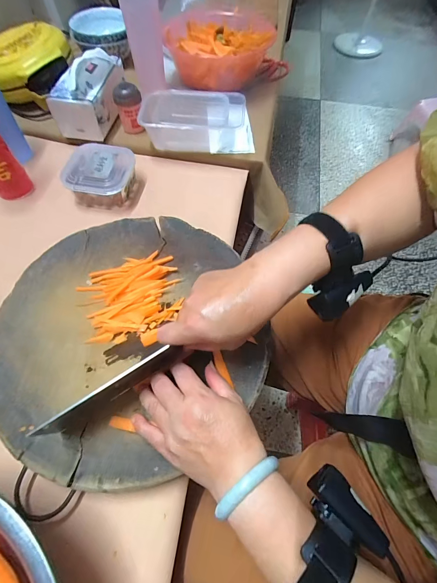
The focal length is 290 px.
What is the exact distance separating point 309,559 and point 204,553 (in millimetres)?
154

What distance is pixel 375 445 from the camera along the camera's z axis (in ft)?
1.08

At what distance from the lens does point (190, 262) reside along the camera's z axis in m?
0.43

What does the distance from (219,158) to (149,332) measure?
1.298 feet

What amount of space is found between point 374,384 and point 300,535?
7.74 inches

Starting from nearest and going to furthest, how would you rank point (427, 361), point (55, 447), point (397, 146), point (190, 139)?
point (427, 361)
point (55, 447)
point (190, 139)
point (397, 146)

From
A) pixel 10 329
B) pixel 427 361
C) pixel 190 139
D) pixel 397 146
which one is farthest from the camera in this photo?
pixel 397 146

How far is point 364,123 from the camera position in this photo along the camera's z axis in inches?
81.16

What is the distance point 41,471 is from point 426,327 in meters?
0.39

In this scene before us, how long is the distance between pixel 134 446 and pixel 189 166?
516mm

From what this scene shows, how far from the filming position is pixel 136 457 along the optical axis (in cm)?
30.9

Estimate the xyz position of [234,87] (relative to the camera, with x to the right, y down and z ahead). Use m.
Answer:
(0.037, -0.481, 0.682)

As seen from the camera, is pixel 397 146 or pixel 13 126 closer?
pixel 13 126

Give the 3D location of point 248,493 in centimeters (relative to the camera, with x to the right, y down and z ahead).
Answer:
(2.5, 16.8, 24.2)

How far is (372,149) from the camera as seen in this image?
6.189 ft

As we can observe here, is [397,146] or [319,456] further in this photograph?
[397,146]

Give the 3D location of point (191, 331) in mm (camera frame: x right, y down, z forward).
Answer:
(-25, 38, 271)

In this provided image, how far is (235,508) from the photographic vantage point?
24.1 cm

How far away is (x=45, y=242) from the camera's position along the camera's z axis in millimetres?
495

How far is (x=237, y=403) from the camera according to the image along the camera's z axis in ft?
0.98

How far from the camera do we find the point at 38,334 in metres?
0.37

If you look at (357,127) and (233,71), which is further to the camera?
(357,127)

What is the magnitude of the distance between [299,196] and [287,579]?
164.3cm
